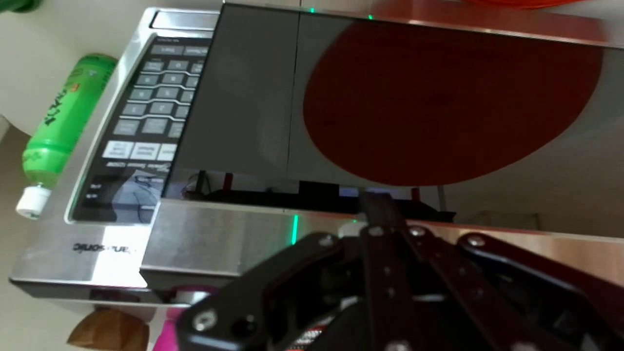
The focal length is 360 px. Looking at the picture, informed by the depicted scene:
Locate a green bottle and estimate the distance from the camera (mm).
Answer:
(68, 117), 388 mm

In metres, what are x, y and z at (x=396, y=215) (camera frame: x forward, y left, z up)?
(0.142, -0.033, -0.016)

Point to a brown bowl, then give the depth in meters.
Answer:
(109,331), 0.241 meters

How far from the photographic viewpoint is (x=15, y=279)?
206 millimetres

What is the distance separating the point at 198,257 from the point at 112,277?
0.212ft

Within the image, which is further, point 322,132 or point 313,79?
point 313,79

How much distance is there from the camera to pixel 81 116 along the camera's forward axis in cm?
39.4

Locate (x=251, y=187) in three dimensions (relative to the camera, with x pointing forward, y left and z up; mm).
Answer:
(224, 38, -7)

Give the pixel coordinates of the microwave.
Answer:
(111, 265)

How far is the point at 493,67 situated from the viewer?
294 millimetres

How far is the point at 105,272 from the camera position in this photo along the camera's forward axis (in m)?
0.207

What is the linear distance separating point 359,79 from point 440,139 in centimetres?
7.9

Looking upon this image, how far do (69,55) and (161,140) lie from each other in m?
0.299

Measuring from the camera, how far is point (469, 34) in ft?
1.034

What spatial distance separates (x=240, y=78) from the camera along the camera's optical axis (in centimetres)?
27.8

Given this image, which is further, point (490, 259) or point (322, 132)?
point (322, 132)

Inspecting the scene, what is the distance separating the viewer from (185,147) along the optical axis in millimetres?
241

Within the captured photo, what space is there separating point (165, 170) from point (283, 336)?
0.593 feet

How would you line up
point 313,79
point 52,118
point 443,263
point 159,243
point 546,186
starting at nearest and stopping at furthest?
point 443,263
point 159,243
point 546,186
point 313,79
point 52,118

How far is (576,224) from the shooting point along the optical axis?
216 mm
